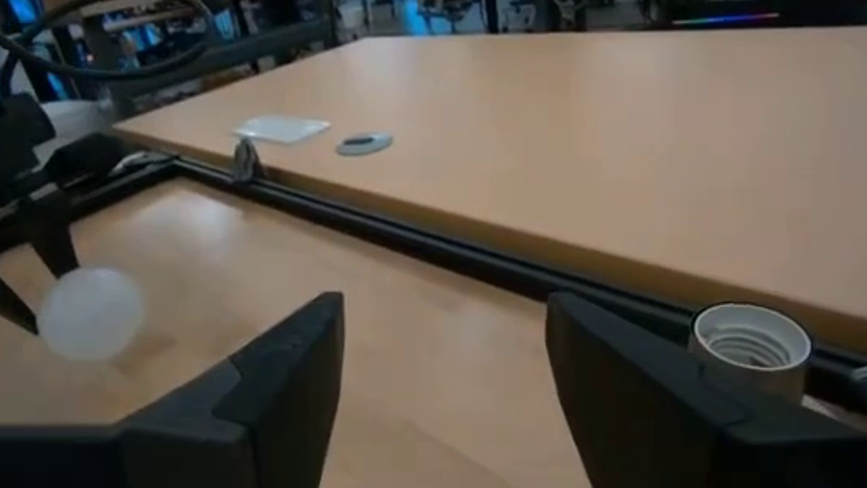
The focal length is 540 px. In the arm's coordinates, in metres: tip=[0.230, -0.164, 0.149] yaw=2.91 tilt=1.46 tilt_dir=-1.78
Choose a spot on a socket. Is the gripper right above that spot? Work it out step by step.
Socket: pixel (749, 350)
Where the gripper would land: below the image
Gap right in the image ≈ 0.113 m
Gap up in the image ≈ 0.077 m
Image right, in the arm's axes = (cos(yaw), sin(yaw)) = (cos(2.91), sin(2.91)) = (-0.973, 0.230)
Image up, in the arm's axes = (-sin(yaw), cos(yaw)) = (-0.230, -0.973)
Move = gap right × image right + gap up × image up = 0.113 × (-0.973, 0.230) + 0.077 × (-0.230, -0.973) = (-0.128, -0.049) m
New position = tip + move = (0.230, -0.164) + (-0.128, -0.049) = (0.102, -0.213) m
Length of the move = √((-0.128)² + (-0.049)²) = 0.137 m
Lined up (within 0.02 m)? 0.137 ≥ 0.02, so no
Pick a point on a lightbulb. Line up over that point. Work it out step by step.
Lightbulb: pixel (93, 314)
Where the gripper would land: below the image
Gap right in the image ≈ -0.222 m
Gap up in the image ≈ 0.180 m
Image right, in the arm's axes = (cos(yaw), sin(yaw)) = (cos(2.91), sin(2.91)) = (-0.973, 0.230)
Image up, in the arm's axes = (-sin(yaw), cos(yaw)) = (-0.230, -0.973)
Move = gap right × image right + gap up × image up = -0.222 × (-0.973, 0.230) + 0.180 × (-0.230, -0.973) = (0.175, -0.226) m
New position = tip + move = (0.230, -0.164) + (0.175, -0.226) = (0.405, -0.390) m
Length of the move = √(0.175² + (-0.226)²) = 0.286 m
Lined up before moving (within 0.02 m)? 0.286 ≥ 0.02, so no
